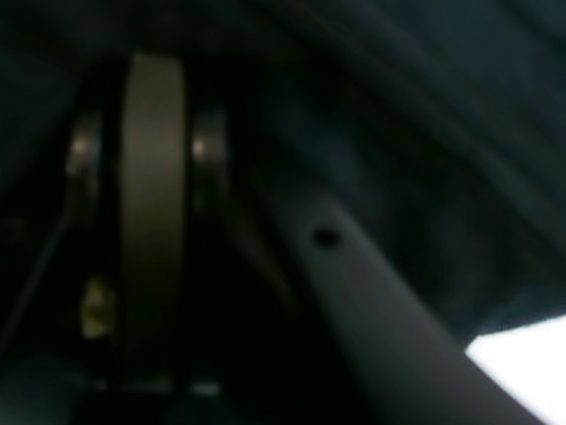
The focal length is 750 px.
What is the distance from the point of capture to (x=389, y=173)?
0.114 metres

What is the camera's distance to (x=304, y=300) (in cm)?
7.5

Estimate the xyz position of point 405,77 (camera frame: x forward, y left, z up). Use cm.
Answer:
(10.8, -1.6, 1.9)

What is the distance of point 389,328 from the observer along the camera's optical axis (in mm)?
73

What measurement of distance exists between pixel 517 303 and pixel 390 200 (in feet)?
0.093

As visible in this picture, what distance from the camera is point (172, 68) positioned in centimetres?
9.9

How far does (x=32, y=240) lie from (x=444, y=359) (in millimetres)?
44

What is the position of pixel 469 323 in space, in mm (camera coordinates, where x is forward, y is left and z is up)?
(125, -28, -17)

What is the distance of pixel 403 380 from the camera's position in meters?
0.067

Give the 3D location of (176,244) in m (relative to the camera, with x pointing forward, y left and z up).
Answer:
(0.093, 0.014, -0.004)

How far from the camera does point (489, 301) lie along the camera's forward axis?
0.410ft

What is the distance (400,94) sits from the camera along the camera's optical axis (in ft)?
0.355

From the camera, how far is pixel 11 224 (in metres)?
0.083

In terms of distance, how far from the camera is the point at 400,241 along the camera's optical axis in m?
0.118
